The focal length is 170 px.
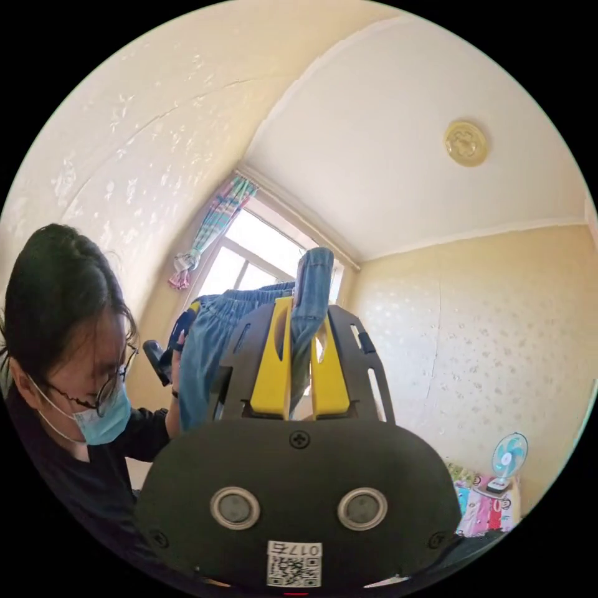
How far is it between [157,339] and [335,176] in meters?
2.45

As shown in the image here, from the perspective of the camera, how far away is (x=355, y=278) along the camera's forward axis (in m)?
2.87

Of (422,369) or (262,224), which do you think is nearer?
(422,369)

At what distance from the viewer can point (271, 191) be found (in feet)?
6.42

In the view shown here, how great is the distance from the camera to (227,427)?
0.149 ft

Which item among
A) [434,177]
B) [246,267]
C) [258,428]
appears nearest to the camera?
[258,428]

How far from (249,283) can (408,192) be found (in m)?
2.14

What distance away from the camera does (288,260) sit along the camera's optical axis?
2468mm

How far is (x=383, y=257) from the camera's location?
2.57 meters

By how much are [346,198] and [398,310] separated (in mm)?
1569

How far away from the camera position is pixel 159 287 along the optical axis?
4.340ft

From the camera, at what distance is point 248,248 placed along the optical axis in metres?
2.09

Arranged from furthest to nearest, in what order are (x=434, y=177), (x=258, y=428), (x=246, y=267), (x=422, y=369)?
(x=246, y=267) > (x=422, y=369) > (x=434, y=177) > (x=258, y=428)

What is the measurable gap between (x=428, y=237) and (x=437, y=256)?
0.949ft

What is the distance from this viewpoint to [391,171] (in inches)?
50.98

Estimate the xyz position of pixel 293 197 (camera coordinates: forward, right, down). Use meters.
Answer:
(2.057, -0.077, -1.419)

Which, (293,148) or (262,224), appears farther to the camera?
(262,224)

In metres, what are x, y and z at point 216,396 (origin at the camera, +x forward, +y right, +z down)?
(0.062, -0.034, 0.038)

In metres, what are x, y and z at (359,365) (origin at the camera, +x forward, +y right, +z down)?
(0.073, 0.027, 0.027)

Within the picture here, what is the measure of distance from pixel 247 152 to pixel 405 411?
3429mm

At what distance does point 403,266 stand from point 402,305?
0.60 metres

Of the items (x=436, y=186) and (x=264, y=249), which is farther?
(x=264, y=249)

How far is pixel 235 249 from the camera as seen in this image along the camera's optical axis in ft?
6.50
